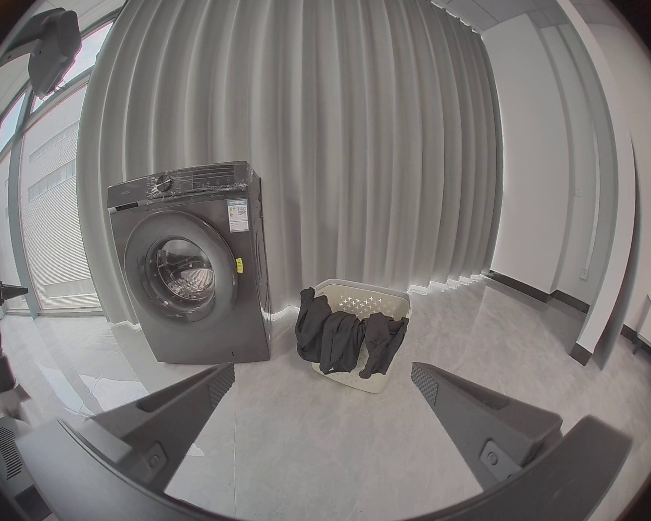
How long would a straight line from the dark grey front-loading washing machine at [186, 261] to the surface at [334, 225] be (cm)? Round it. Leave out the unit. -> 82
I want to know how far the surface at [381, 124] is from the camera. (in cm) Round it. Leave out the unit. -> 106
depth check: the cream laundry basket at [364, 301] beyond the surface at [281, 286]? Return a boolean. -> False
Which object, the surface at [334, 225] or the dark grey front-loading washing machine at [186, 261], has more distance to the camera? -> surface at [334, 225]
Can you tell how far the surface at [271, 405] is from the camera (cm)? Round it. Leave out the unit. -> 59
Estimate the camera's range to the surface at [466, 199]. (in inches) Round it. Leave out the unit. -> 55
